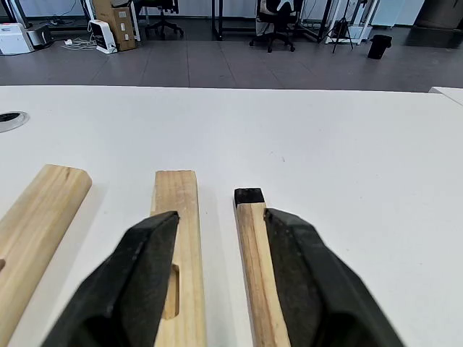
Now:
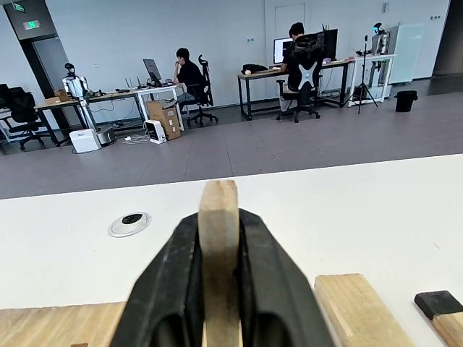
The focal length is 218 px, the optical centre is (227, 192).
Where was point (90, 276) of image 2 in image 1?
out of view
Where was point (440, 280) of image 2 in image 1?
[271, 185]
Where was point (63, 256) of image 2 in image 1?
out of view
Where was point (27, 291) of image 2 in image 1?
out of view
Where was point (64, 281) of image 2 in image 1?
out of view
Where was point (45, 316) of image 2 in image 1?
out of view
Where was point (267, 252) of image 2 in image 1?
on the gripper
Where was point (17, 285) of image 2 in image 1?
out of view
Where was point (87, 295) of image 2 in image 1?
out of view
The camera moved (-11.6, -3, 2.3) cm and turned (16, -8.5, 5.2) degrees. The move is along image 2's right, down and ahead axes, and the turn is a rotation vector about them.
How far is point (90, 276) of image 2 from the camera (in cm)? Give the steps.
In image 1: out of view, so can't triangulate
Estimated depth ≈ 26.6 cm
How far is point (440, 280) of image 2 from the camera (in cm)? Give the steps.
In image 1: (271, 185)
Lens distortion: small
With the camera's turn undone = (271, 185) rotated by (-16, 8.5, -5.2) degrees = (310, 242)
Shift in x = 310 - 440 = -130 px
Pixels from centre = 310 - 227 = 83 px
Depth = (focal length × move right - pixels from centre × move ahead) / shift = (218 × (-11.6) - 83 × 2.3) / (-130) = (-2528.8 - 190.9) / (-130) = -2719.7 / (-130) = 20.9 cm
